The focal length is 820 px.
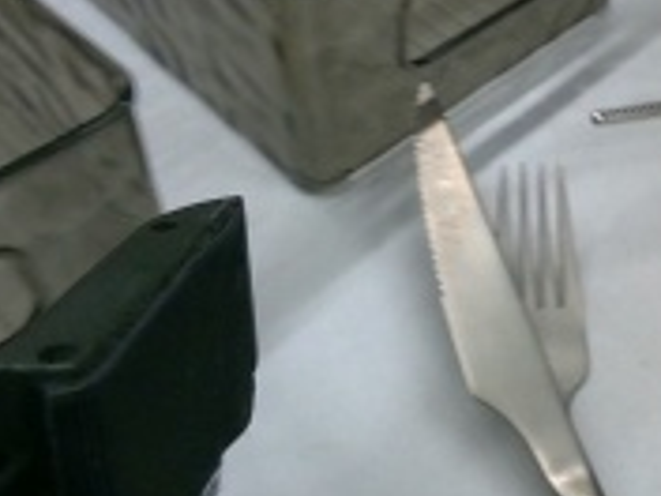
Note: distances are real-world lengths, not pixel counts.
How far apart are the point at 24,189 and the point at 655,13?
0.236 meters

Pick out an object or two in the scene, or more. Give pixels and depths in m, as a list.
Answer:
- fork (542, 249): 0.233 m
- knife (475, 298): 0.203 m

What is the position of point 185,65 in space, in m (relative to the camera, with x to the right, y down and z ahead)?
(-0.045, -0.058, 0.269)

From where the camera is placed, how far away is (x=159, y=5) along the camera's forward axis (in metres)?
0.255

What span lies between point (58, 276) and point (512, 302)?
0.104 m

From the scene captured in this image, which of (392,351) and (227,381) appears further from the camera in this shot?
(392,351)

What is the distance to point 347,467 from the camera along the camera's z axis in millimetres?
201

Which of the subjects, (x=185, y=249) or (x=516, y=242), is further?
(x=516, y=242)

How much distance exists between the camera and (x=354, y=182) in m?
0.253

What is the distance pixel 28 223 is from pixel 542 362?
0.116 metres

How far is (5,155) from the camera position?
0.264 metres

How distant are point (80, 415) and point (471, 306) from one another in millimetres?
144

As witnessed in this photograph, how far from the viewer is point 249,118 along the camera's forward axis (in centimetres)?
24.9

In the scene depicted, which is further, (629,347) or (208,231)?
(629,347)

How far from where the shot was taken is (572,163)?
25.2cm

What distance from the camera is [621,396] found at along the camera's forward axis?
205 millimetres

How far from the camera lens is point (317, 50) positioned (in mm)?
205

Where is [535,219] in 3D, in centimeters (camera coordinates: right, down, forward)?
(6.2, -0.8, 24.0)
